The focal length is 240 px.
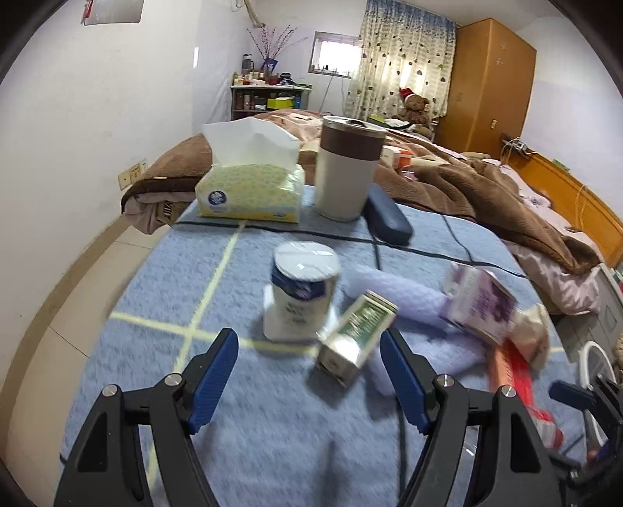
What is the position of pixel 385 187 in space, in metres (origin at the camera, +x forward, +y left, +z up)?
(0.525, -0.183, 0.194)

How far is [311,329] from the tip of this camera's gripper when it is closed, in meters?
0.055

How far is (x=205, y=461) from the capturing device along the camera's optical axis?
0.345 ft

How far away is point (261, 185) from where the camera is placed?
27.3 cm

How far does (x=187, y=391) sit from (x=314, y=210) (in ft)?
0.994

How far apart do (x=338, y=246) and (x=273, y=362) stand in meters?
0.162

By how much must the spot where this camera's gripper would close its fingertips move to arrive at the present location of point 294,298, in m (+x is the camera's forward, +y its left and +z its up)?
(0.034, 0.009, 0.015)

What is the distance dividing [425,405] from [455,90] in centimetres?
269.1

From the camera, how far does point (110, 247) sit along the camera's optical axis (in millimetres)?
935

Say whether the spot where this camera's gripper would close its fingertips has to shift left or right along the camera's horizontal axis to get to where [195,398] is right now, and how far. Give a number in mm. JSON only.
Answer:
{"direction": "left", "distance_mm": 37}

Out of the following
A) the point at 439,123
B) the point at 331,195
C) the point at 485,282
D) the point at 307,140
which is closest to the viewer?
the point at 485,282

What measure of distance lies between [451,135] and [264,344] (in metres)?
2.468

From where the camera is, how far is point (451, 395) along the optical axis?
63 millimetres

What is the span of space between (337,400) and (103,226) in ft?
4.338

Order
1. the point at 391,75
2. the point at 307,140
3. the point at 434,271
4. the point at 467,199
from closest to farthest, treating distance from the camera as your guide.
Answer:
the point at 434,271
the point at 467,199
the point at 307,140
the point at 391,75

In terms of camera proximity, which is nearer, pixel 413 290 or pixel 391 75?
pixel 413 290

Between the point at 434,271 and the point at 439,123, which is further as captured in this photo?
the point at 439,123

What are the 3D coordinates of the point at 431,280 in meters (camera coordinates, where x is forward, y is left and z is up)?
(0.258, -0.146, -0.013)

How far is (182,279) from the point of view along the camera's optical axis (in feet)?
0.697

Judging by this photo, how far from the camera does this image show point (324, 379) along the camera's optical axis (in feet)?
0.535

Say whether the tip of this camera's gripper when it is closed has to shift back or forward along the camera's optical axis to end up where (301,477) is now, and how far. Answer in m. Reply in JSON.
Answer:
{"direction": "back", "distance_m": 0.022}

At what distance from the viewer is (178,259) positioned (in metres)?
0.231

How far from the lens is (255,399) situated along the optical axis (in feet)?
0.474

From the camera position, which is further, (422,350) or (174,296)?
(174,296)

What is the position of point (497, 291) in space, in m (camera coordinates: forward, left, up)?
(0.160, -0.164, -0.019)

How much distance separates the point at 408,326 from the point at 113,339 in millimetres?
268

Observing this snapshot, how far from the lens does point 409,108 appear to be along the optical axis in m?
1.902
